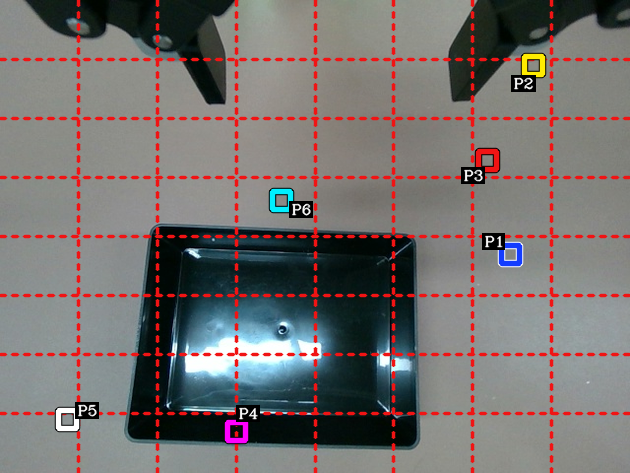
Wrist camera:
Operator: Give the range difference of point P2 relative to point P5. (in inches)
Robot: 6.0
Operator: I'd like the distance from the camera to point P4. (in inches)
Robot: 17.4
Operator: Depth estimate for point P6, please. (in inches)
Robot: 22.4
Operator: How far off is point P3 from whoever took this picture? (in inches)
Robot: 23.6
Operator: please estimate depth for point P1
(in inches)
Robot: 22.4
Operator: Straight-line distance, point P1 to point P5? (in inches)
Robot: 25.8
